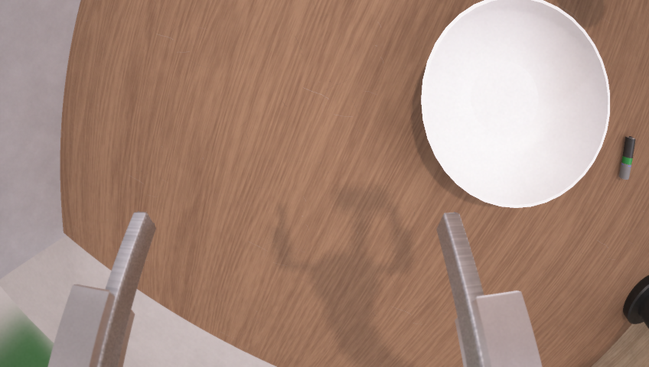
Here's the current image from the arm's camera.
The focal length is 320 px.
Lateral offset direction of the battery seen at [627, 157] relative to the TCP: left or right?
Right

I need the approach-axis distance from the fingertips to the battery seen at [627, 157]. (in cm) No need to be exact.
13 cm

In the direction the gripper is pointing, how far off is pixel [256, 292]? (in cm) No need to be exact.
12 cm

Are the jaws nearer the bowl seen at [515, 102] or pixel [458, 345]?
The bowl seen at [515, 102]

